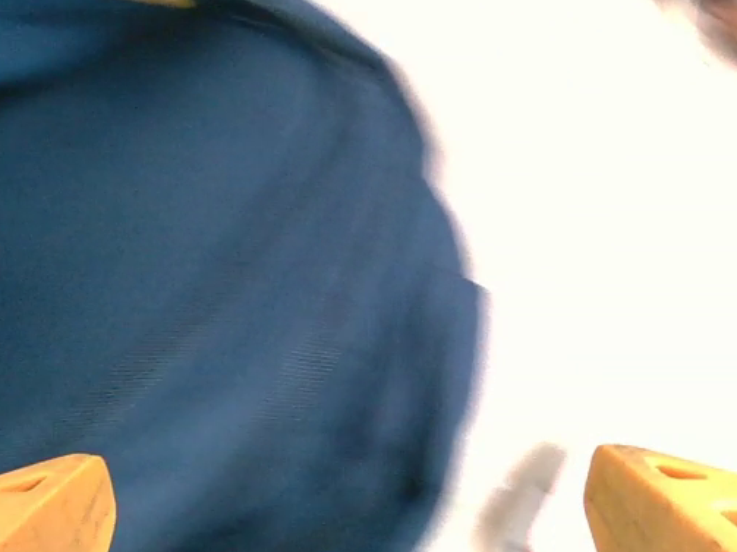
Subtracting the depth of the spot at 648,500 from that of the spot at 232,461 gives 10 cm.
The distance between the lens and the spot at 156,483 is 16 cm.
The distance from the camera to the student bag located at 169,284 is 19 cm.
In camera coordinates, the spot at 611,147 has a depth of 36 cm.
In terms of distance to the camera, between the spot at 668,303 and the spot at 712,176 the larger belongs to the spot at 712,176.
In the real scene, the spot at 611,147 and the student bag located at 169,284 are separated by 29 cm, point to point.
